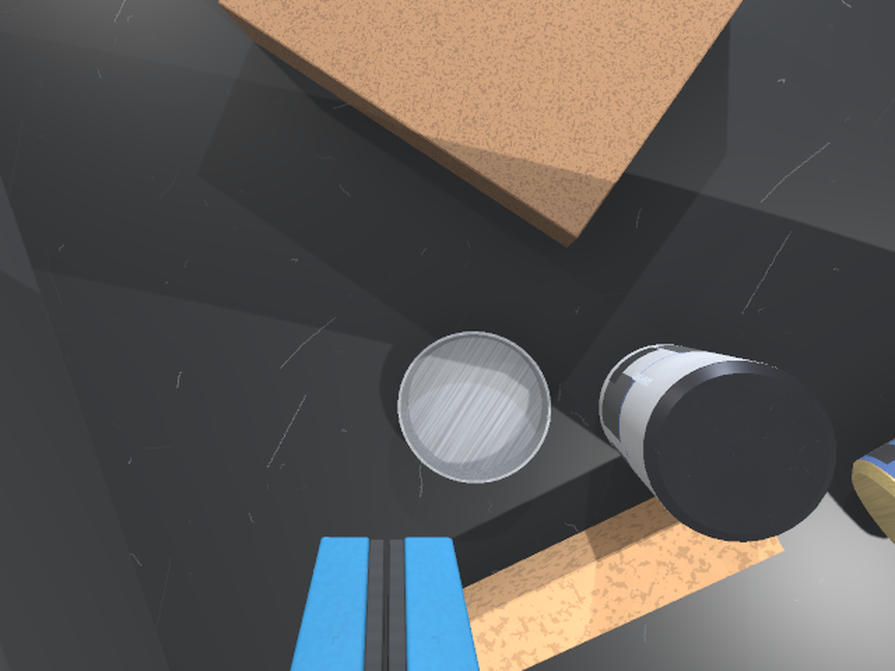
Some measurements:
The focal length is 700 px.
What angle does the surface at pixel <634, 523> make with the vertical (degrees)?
0°.

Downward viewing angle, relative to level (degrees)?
85°.

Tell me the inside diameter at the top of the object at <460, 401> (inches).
3.0 inches.

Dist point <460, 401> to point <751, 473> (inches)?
6.3 inches.

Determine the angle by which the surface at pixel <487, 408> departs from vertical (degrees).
90°.

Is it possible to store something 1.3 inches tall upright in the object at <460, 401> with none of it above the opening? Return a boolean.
False

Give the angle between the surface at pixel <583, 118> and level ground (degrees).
0°.

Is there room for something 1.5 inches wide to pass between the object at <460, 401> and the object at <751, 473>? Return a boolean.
False

